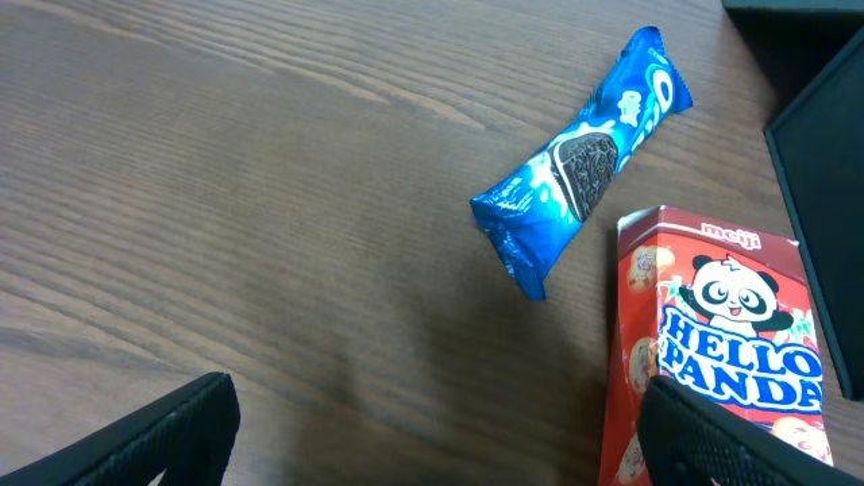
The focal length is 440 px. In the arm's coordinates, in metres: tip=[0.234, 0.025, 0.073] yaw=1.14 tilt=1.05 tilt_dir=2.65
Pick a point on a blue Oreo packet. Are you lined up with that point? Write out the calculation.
Blue Oreo packet: at (532, 211)
Where the gripper would land, going straight down: (408, 456)
Error right in the image ≈ 0.046 m
Error up in the image ≈ 0.088 m
Image right, in the arm's axes = (cos(yaw), sin(yaw)) = (cos(1.14), sin(1.14)) = (0.418, 0.909)
Image up, in the arm's axes = (-sin(yaw), cos(yaw)) = (-0.909, 0.418)
Move = error right × image right + error up × image up = 0.046 × (0.418, 0.909) + 0.088 × (-0.909, 0.418) = (-0.061, 0.079) m
Target = tip + move = (0.234, 0.025) + (-0.061, 0.079) = (0.173, 0.104) m
Distance to move = √((-0.061)² + 0.079²) = 0.100 m
Lined up (within 0.02 m)? 0.100 ≥ 0.02, so no
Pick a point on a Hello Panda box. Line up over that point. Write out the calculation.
Hello Panda box: at (716, 330)
Where the gripper would land, going straight down: (408, 456)
Error right in the image ≈ 0.107 m
Error up in the image ≈ 0.036 m
Image right, in the arm's axes = (cos(yaw), sin(yaw)) = (cos(1.14), sin(1.14)) = (0.418, 0.909)
Image up, in the arm's axes = (-sin(yaw), cos(yaw)) = (-0.909, 0.418)
Move = error right × image right + error up × image up = 0.107 × (0.418, 0.909) + 0.036 × (-0.909, 0.418) = (0.012, 0.112) m
Target = tip + move = (0.234, 0.025) + (0.012, 0.112) = (0.246, 0.137) m
Distance to move = √(0.012² + 0.112²) = 0.113 m
Lined up to begin with (within 0.02 m)? 0.113 ≥ 0.02, so no
